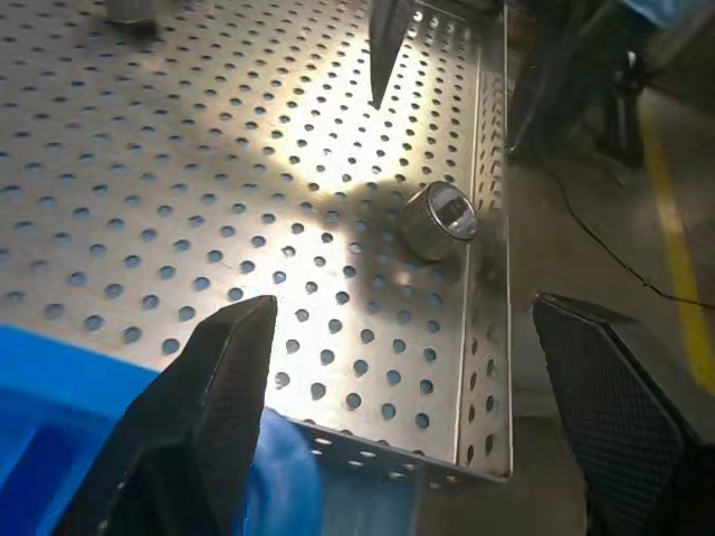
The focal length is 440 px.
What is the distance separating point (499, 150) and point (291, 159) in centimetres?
12.0

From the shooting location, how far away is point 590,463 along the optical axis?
0.077 m

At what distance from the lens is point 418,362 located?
19.7cm

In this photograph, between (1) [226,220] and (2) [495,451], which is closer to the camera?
(2) [495,451]

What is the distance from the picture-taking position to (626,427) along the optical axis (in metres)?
0.068

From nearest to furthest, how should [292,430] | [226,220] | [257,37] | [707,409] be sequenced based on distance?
[707,409] < [292,430] < [226,220] < [257,37]

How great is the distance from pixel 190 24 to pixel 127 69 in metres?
0.065

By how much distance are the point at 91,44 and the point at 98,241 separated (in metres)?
0.142

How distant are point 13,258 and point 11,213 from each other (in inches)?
0.90

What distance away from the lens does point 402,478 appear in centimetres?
15.9

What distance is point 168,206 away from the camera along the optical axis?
0.671 ft

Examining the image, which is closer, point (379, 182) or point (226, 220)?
point (226, 220)

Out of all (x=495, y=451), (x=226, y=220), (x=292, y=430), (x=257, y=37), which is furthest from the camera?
(x=257, y=37)

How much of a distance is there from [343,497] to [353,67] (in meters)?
0.275

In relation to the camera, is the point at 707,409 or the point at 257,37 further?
the point at 257,37

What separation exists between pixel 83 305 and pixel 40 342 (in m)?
0.073

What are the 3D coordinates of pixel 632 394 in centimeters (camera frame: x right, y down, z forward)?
(4.3, 2.0, 6.7)

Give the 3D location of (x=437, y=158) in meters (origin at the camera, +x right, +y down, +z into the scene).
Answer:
(0.051, -0.072, 0.283)

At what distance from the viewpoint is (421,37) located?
363mm

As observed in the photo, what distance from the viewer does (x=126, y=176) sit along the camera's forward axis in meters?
0.207

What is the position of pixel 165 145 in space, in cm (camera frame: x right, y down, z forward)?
(-9.8, -6.3, 22.4)

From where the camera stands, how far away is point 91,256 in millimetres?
180

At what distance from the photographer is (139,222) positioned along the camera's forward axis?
19.5 centimetres
